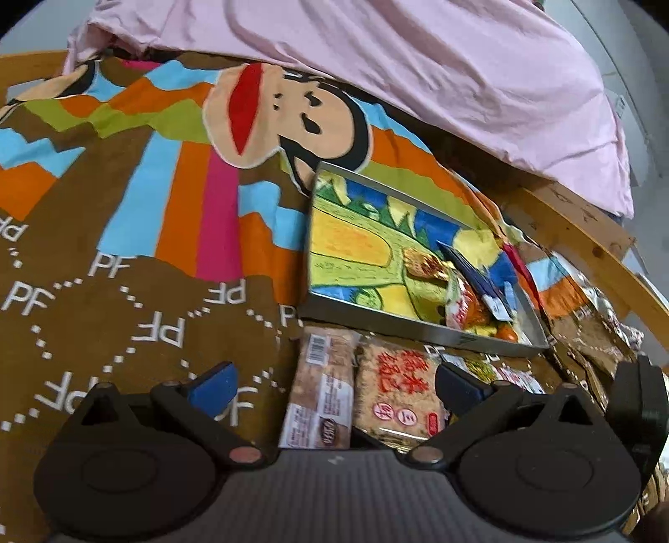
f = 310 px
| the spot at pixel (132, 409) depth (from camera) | 0.075 m |
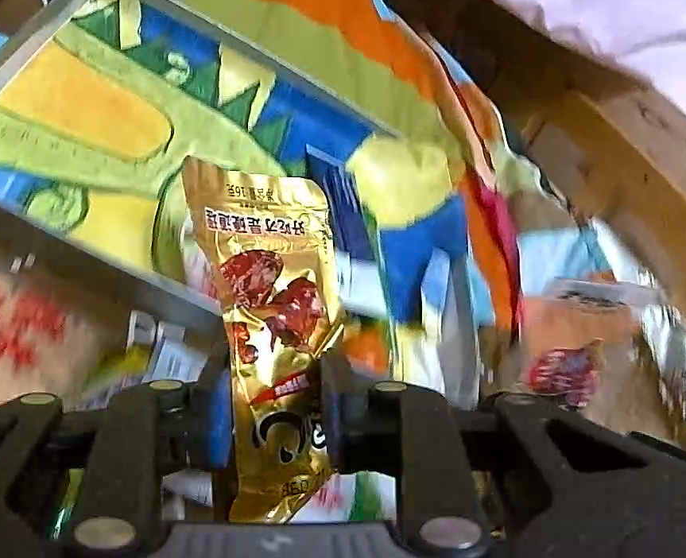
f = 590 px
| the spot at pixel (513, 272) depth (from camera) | 0.493 m |
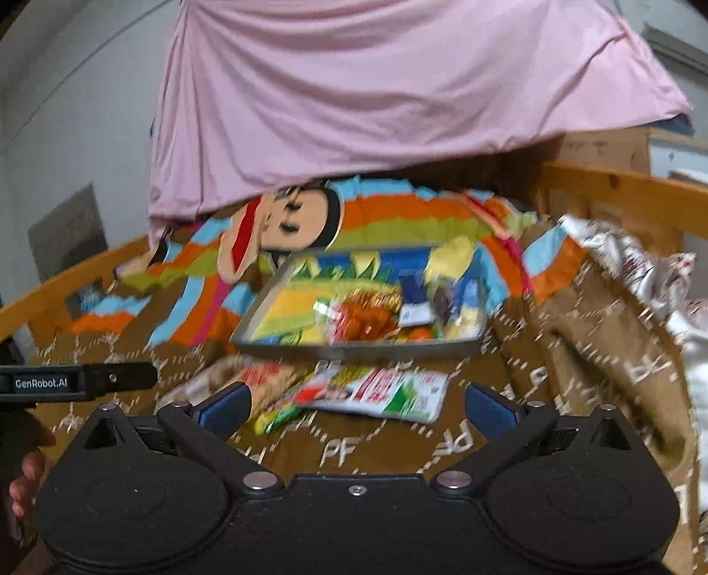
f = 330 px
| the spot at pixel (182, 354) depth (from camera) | 0.463 m |
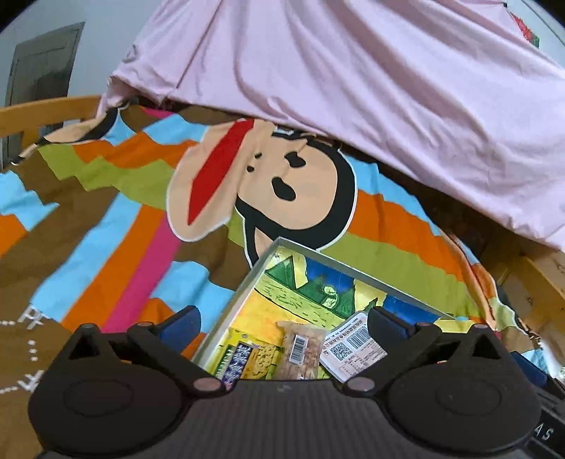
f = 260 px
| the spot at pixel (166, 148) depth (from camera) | 0.393 m |
